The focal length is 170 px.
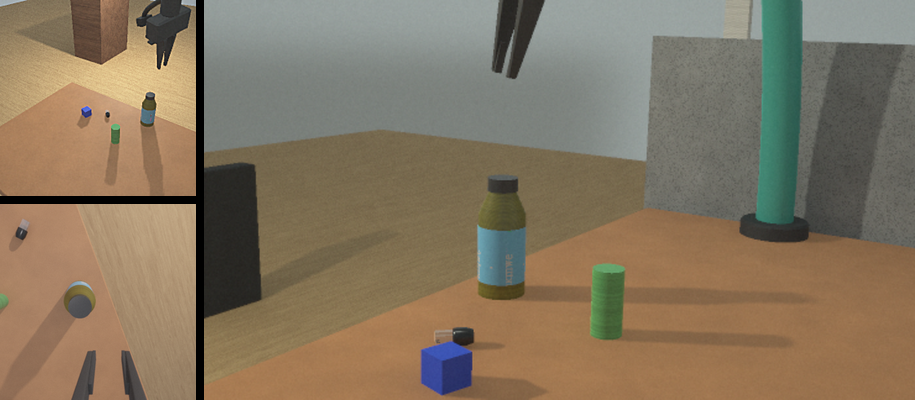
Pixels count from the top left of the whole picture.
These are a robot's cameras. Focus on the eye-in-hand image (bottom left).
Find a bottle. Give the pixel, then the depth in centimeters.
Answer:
(79, 299), 21.2 centimeters

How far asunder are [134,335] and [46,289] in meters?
0.84

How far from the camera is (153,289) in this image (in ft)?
3.32

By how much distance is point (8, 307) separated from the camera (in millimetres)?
321

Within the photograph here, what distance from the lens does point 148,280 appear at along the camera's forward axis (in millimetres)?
996

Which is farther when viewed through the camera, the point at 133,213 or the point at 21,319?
the point at 133,213

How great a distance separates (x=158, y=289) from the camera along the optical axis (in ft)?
3.33

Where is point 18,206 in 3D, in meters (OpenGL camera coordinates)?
(-0.133, 0.160, -0.287)

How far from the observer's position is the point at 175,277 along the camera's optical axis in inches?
39.76

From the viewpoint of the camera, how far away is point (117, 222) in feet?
2.98

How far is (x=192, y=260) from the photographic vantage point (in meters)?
1.00

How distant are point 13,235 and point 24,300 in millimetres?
114

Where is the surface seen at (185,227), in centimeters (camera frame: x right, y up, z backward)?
(50.6, 43.1, -95.2)

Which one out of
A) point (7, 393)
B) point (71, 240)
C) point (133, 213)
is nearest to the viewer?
point (71, 240)

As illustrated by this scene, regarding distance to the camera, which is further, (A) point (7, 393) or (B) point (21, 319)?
(A) point (7, 393)

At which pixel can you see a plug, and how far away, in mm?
(22, 229), 282 mm

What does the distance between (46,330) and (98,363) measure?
13.3 centimetres

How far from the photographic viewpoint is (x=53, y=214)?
11.63 inches

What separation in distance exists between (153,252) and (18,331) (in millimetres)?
861
